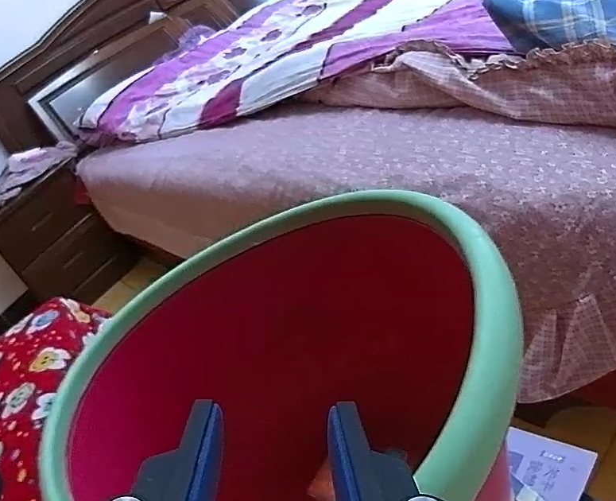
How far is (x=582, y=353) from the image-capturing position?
45.7 cm

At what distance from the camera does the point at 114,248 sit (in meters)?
1.798

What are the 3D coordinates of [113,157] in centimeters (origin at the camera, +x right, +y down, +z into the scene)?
(-62.1, -30.6, 147.8)

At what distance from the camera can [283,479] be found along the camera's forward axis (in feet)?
1.210

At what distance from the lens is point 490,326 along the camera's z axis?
0.160 m

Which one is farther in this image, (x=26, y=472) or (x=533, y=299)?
(x=533, y=299)

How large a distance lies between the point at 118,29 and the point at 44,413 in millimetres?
2117

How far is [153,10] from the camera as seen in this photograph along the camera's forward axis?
2.040 metres

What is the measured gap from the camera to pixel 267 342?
34.2cm

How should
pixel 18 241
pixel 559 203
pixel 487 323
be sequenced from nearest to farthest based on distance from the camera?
1. pixel 487 323
2. pixel 559 203
3. pixel 18 241

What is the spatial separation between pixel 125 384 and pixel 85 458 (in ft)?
0.209

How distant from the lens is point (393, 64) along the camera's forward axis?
687 mm

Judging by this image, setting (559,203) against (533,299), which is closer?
(559,203)

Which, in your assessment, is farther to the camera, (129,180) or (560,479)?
(129,180)

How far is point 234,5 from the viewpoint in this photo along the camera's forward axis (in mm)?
2245

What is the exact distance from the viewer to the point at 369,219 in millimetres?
279

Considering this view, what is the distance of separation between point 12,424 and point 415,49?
66.8 cm

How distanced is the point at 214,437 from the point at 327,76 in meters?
0.813

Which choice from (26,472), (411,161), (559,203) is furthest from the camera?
(411,161)

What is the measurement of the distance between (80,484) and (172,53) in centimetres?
209.2

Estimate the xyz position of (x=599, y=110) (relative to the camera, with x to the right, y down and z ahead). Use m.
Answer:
(0.300, -0.148, 0.428)

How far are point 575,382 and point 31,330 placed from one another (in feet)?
1.894

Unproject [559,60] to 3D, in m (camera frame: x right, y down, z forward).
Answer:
(0.269, -0.206, 0.449)
